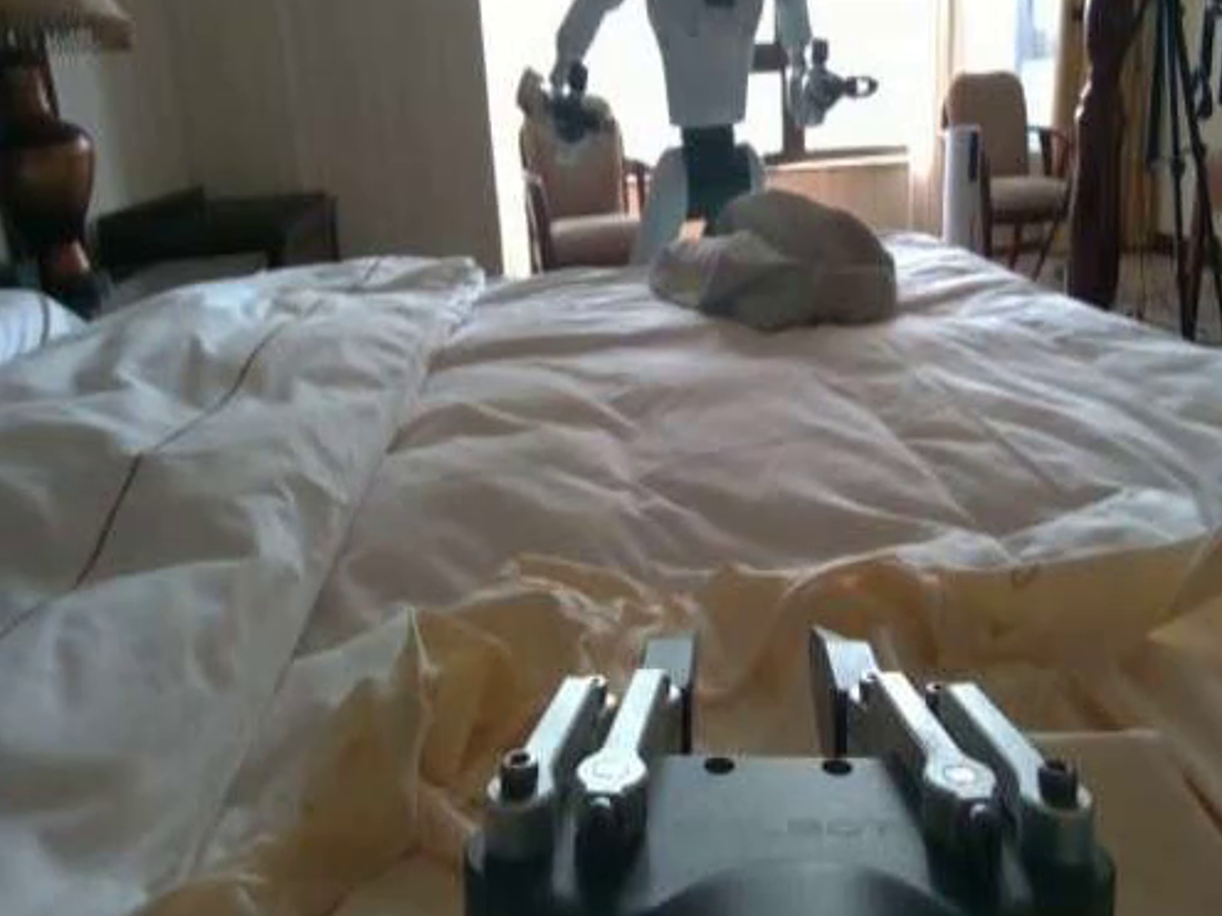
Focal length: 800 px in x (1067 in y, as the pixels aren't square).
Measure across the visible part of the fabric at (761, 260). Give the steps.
Physical size ≈ 45.4 cm
Opposite edges: (657, 260), (892, 260)
Apparent size = 892 − 657 = 235 px
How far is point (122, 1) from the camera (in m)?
2.666
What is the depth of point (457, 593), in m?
0.639
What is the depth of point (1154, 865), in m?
0.379
